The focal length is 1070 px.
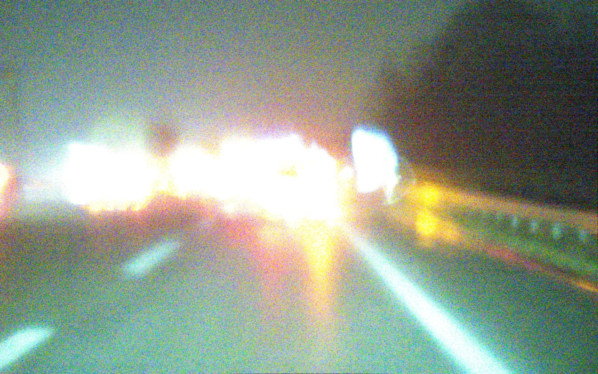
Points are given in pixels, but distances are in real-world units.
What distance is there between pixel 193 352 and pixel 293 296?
382cm

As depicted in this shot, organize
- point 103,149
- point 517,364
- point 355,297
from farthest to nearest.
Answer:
1. point 103,149
2. point 355,297
3. point 517,364

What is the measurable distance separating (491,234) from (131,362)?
1711cm

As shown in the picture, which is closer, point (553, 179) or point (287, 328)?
point (287, 328)

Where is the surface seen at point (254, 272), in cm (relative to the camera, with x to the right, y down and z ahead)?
(-60, 126, 1512)

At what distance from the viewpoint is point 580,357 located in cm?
868

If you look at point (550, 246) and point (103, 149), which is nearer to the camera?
point (550, 246)

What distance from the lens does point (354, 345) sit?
9143 millimetres

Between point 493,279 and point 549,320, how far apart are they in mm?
4048

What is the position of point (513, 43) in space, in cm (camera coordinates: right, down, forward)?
(1005, -642, 4955)

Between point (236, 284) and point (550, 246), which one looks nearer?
point (236, 284)

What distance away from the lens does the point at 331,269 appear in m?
16.1

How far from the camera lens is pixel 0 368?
8.12m

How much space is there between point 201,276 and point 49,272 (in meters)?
2.27

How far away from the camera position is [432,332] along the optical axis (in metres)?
10.0

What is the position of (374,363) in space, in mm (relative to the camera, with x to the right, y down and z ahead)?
(606, 1393, 8302)

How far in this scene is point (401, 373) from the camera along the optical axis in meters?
8.01

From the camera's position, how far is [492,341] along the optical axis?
9.46 meters

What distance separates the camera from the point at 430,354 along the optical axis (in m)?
8.82

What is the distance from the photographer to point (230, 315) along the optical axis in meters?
10.9

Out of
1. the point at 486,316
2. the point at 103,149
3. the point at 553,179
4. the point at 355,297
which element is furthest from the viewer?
the point at 103,149

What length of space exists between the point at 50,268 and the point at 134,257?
7.25 ft

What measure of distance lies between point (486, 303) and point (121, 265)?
6.50 metres
